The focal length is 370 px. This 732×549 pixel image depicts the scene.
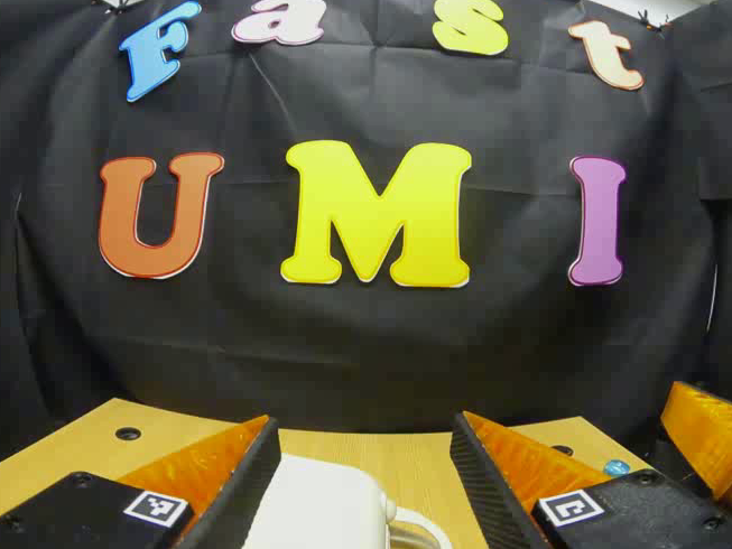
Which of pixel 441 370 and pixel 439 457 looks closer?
pixel 439 457

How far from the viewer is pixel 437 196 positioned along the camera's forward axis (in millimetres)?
626

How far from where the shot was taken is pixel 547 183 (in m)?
0.63

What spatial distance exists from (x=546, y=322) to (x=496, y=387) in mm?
178

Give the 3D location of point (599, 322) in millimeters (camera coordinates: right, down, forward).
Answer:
(493, 116, 639)

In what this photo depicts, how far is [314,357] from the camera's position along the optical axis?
0.63 metres

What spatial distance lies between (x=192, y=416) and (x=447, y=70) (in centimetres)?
97.2

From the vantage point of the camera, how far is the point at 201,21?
0.63 m

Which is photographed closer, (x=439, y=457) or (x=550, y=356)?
(x=439, y=457)

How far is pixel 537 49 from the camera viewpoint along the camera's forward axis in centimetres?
63.1

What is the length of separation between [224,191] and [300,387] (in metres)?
0.45

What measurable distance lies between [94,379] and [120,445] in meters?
0.26

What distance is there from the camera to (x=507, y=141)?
62.8 centimetres

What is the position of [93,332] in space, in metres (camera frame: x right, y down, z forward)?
(-0.596, 0.144, 0.609)

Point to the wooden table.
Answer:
[423, 472]

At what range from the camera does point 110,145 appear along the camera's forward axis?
2.028 feet

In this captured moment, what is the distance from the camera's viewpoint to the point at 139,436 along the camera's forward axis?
19.60 inches

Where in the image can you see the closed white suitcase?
(316, 545)
